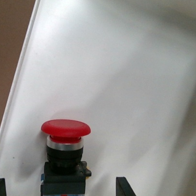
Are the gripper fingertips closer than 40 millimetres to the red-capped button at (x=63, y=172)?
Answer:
Yes
